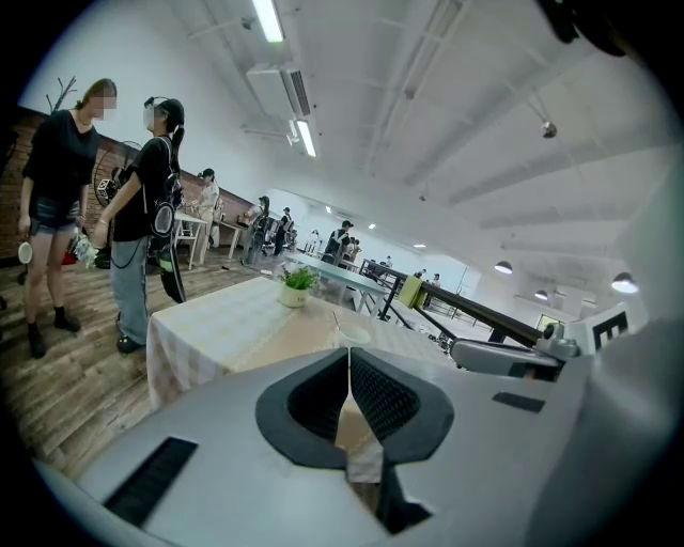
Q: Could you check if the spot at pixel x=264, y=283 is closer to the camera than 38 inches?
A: Yes
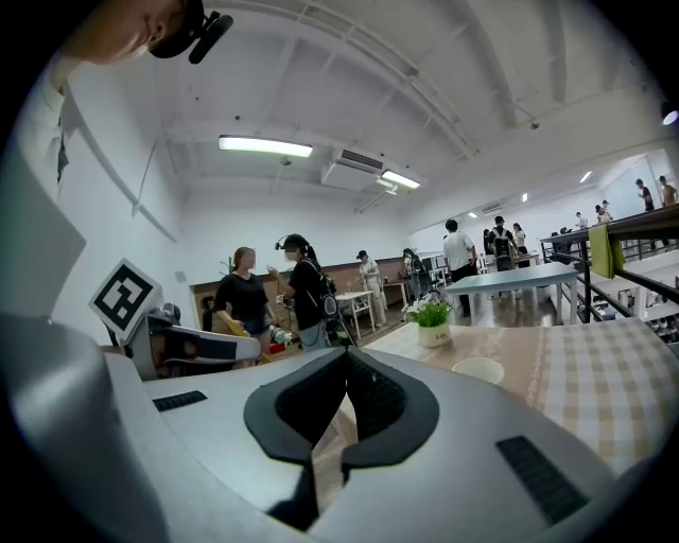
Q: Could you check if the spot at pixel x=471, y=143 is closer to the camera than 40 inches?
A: No
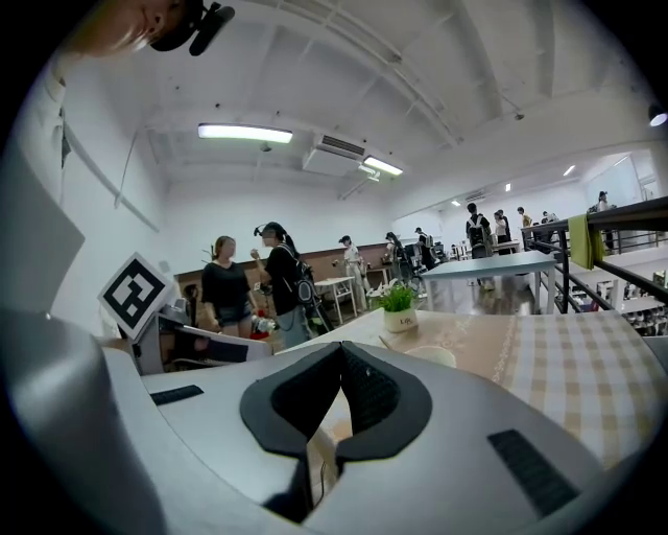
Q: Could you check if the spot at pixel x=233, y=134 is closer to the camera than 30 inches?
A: No
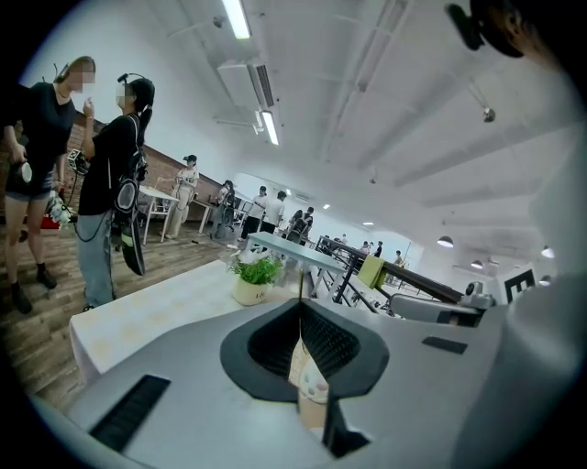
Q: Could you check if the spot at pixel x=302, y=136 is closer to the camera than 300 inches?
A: Yes
